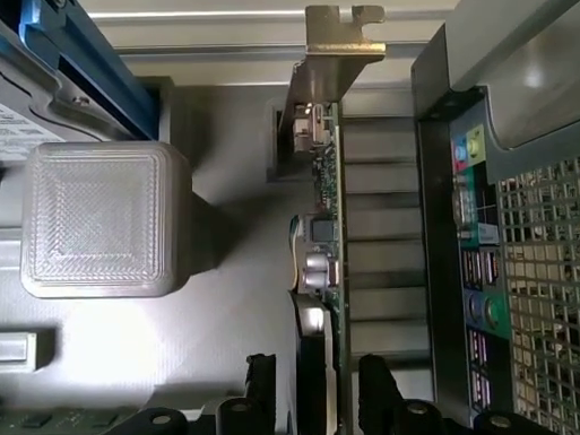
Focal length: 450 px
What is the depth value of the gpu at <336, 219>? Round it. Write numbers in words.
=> fourteen centimetres
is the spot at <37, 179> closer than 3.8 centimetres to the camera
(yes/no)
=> no
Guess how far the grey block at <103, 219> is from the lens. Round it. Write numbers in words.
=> eight centimetres
